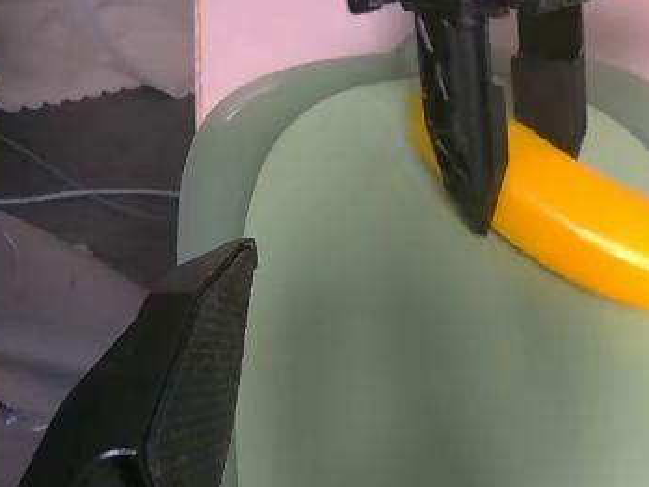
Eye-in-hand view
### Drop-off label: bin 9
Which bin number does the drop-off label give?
The label gives bin 9.

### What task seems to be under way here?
The robot seems to be picking up or putting down a piece of real or toy fruit.

### Using depth, how far is pixel column 454, row 207 from the banana @ column 607, row 250? (Unit: mm)
61

### How far into the scene is pixel column 454, row 207, counting from the camera? (Unit: mm)
273

### Depth of pixel column 527, row 272 from the viewer? (Unit: mm)
256

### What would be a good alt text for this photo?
Black gripper jaws close around a yellow-orange, banana-like object on a pale green tray.

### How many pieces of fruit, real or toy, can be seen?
Just one

### I'd like the distance from the camera to pixel column 92, row 110. (Unit: mm)
1196

